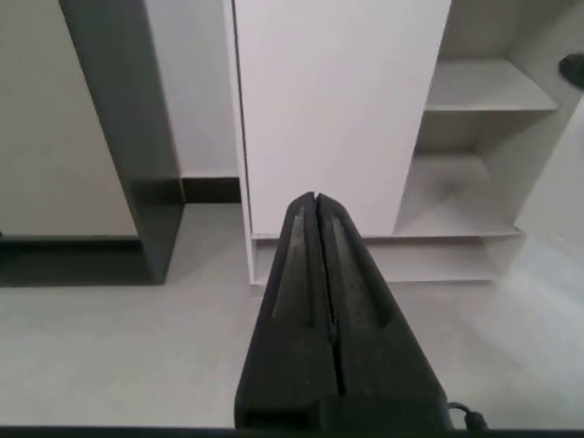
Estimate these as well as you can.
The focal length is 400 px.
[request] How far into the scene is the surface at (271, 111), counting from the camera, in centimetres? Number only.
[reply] 49.0
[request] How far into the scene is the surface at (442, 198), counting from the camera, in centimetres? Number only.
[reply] 69.5
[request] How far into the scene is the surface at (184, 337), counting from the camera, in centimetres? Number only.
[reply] 64.2
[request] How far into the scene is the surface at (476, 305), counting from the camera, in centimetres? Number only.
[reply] 70.0
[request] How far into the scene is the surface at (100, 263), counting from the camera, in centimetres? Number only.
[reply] 70.5
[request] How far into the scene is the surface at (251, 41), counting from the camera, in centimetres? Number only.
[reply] 43.6
